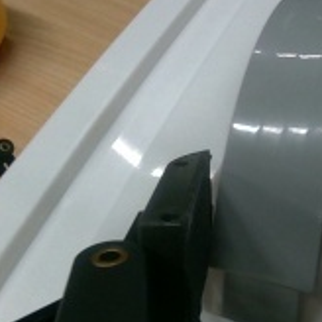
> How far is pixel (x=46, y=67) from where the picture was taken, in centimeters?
37.3 cm
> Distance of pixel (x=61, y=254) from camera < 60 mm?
No
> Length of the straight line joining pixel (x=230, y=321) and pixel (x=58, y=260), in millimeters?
61 mm
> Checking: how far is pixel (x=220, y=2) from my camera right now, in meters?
0.186 m
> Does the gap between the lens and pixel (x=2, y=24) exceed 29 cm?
Yes
